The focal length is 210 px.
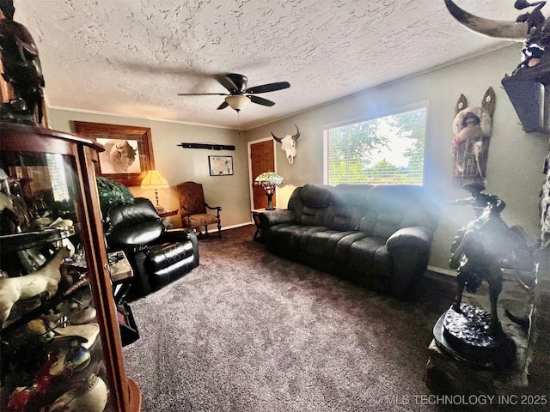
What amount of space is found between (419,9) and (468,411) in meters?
2.51

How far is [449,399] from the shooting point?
3.74ft

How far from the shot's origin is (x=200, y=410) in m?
1.15

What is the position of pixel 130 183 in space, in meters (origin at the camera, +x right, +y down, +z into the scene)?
(-2.64, -0.42, 3.92)

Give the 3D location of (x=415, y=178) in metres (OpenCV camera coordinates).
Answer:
(1.84, -0.37, 2.82)

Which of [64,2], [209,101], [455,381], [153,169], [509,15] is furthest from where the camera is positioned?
[153,169]

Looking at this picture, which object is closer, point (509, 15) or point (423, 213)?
point (509, 15)

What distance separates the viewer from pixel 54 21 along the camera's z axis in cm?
152

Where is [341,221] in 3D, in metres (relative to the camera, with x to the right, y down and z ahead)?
(0.96, 0.22, 3.11)

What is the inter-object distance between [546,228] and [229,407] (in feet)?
6.47

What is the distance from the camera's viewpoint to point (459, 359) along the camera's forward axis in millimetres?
1058

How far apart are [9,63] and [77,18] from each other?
4.15ft

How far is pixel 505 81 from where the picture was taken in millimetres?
1052

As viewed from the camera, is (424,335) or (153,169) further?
(153,169)

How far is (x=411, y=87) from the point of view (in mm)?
2699

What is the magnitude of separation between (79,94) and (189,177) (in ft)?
6.96

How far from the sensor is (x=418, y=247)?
1.96 m

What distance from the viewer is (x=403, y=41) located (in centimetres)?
194

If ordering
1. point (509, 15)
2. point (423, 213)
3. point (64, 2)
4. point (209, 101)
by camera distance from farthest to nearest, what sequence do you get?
point (209, 101)
point (423, 213)
point (509, 15)
point (64, 2)

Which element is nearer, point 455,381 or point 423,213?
point 455,381

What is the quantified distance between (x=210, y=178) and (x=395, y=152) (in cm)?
371

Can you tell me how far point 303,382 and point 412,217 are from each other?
2093mm

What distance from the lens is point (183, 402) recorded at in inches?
47.1
